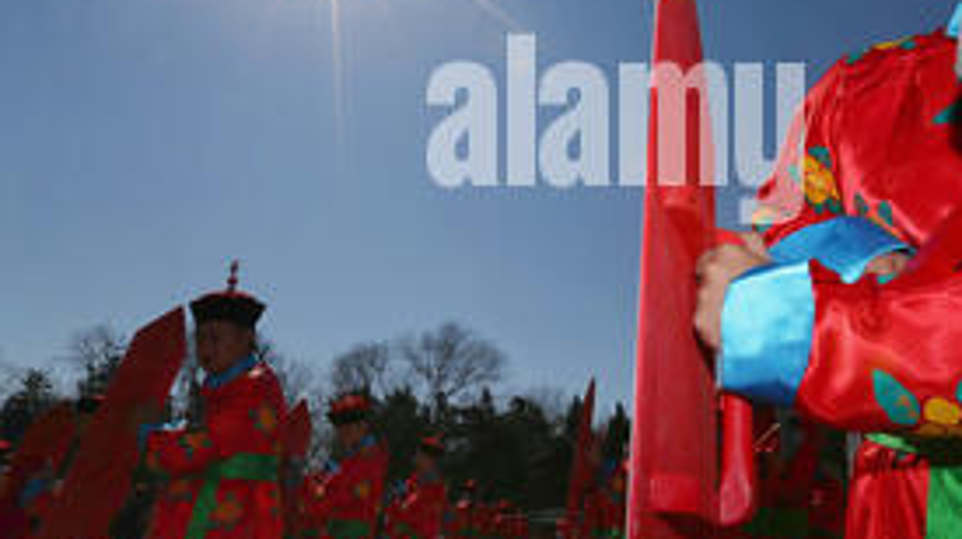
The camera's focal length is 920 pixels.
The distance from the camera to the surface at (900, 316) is 0.802 m.
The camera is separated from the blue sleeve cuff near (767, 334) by 0.822 m.
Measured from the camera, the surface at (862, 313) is 0.812 m away.
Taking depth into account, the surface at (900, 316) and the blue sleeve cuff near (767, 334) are 0.116 m apart.
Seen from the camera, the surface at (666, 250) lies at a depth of 0.856 m.
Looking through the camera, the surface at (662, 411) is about 0.813 m away.
